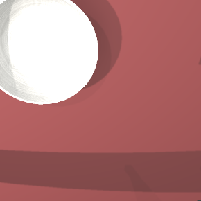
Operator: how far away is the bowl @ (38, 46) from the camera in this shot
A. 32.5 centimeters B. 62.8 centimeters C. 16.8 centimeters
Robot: A.
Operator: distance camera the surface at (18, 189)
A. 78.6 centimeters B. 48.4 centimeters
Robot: B.
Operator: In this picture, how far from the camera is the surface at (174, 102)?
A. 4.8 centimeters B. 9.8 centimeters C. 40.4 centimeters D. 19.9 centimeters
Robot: C.
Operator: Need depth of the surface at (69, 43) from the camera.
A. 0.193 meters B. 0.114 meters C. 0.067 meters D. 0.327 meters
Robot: D.
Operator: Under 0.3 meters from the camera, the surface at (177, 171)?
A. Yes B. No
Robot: B.
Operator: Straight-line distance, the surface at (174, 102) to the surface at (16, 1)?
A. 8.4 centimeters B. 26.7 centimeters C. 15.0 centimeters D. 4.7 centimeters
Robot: B.
